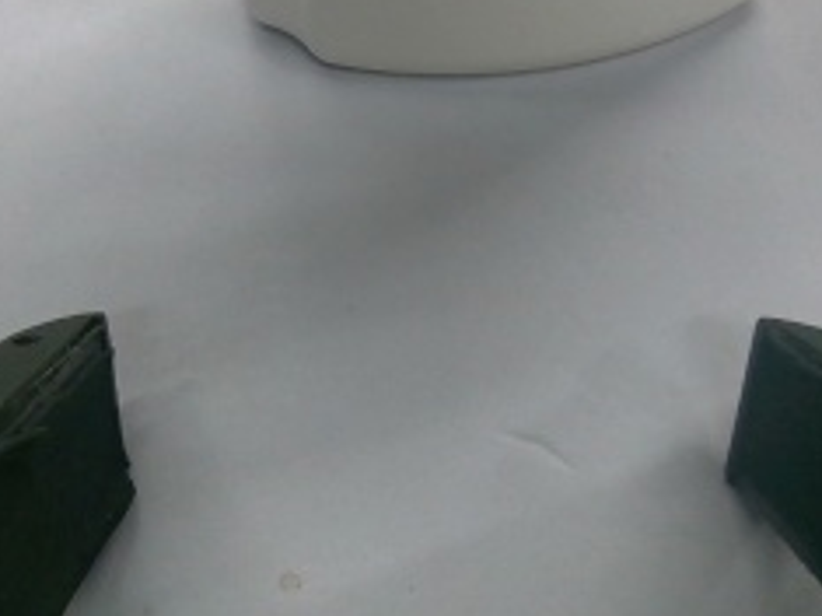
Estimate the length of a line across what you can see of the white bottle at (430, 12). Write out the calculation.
Real size ≈ 8.6 cm
Opposite edges: (253, 12), (722, 12)
Size in the image = 722 - 253 = 469 px
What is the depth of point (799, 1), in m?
0.145
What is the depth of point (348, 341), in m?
0.112
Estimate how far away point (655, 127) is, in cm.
13.0
